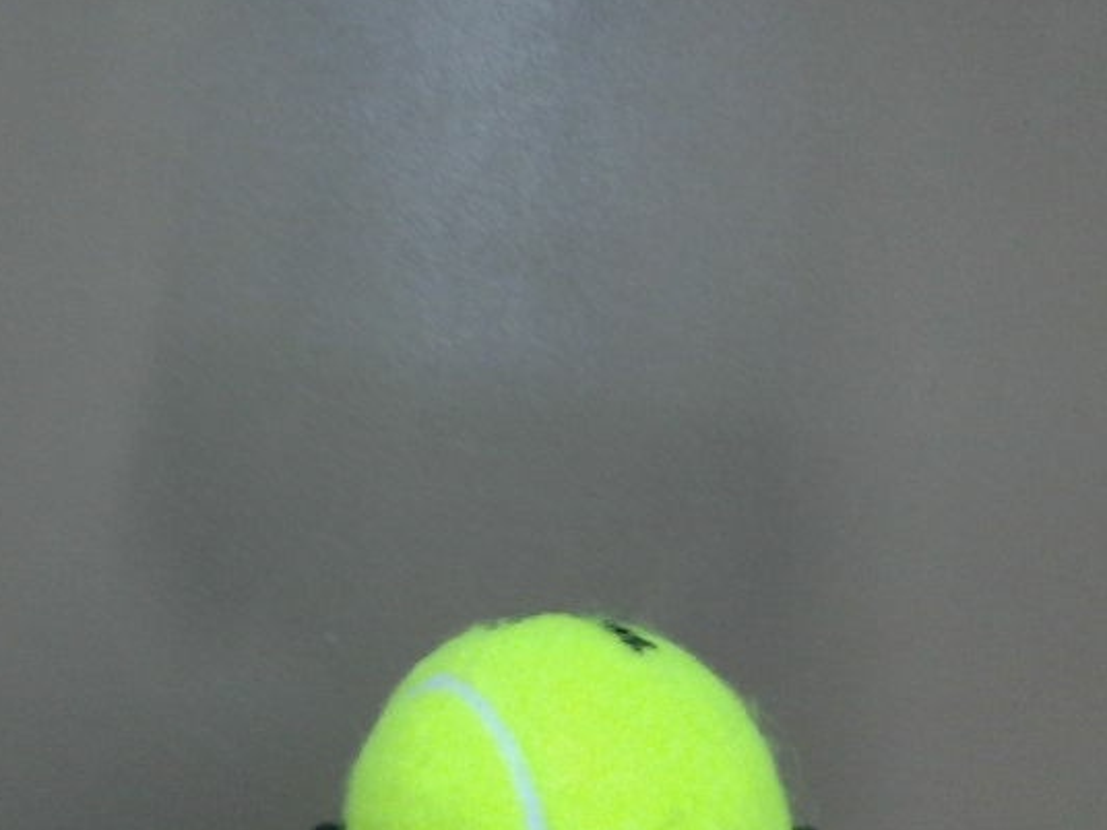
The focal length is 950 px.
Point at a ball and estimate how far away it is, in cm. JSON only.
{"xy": [552, 727], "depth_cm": 13.1}
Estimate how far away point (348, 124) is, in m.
0.27
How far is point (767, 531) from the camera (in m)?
0.25
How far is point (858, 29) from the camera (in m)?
0.28
